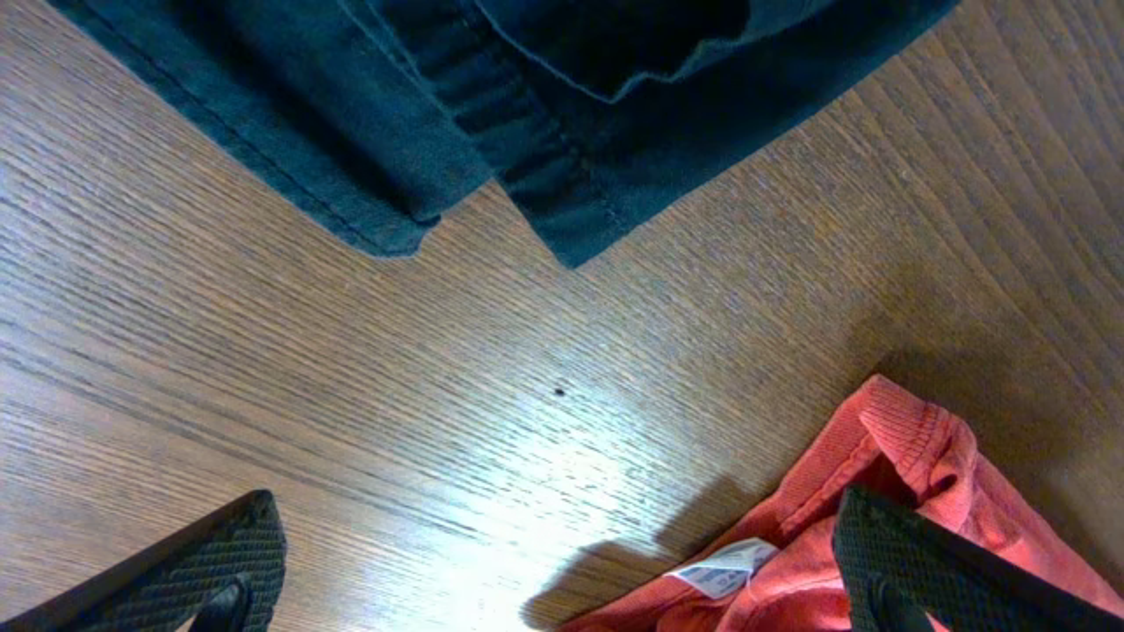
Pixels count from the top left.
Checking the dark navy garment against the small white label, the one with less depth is the dark navy garment.
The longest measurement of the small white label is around 34 millimeters.
